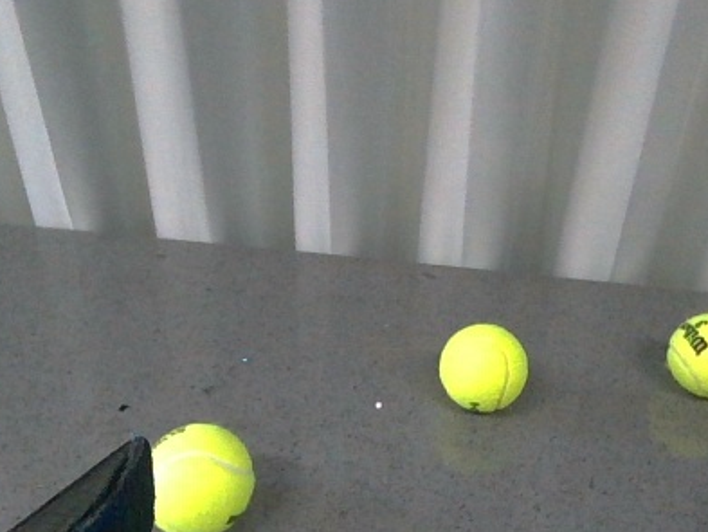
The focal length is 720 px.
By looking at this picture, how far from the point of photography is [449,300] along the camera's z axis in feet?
2.309

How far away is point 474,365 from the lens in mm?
516

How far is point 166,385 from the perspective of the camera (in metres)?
0.560

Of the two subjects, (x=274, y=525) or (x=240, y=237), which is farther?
(x=240, y=237)

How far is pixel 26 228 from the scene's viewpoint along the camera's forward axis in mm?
813

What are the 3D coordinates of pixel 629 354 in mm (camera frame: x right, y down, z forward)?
(246, 79, 629)

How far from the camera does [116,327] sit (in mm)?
633

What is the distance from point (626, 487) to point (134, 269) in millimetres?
501

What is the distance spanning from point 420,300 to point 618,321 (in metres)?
0.191

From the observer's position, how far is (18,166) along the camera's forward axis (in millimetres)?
794

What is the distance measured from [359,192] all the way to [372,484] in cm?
35.2

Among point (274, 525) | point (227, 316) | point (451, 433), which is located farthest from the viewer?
point (227, 316)

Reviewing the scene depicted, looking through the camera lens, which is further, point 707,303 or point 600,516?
point 707,303

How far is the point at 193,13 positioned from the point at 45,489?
0.438m

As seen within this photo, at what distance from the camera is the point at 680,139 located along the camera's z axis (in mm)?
673

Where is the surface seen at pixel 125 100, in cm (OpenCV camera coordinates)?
(-23.0, -16.6, 74.6)

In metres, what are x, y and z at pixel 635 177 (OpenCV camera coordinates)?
(0.268, -0.084, 0.684)

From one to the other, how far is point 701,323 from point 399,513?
0.300m

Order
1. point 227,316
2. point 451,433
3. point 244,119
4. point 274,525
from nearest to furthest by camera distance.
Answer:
point 274,525 → point 451,433 → point 227,316 → point 244,119

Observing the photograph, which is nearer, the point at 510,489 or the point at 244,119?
the point at 510,489

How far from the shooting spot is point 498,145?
2.277 ft

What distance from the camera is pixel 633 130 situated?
26.21 inches

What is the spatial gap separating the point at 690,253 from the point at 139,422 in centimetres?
56.0
